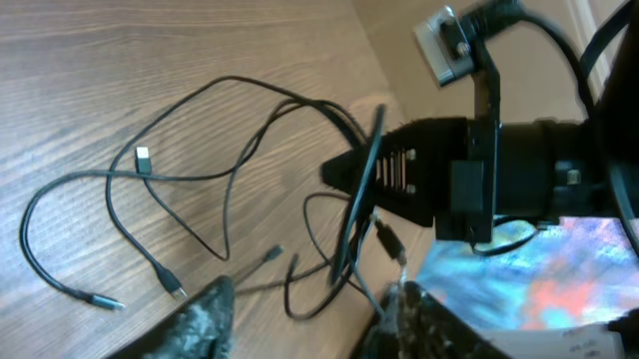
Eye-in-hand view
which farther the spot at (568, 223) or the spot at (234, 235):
spot at (568, 223)
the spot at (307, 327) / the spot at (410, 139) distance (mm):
400
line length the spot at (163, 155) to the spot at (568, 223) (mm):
969
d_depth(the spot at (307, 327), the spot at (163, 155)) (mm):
96
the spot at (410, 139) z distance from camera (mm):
195
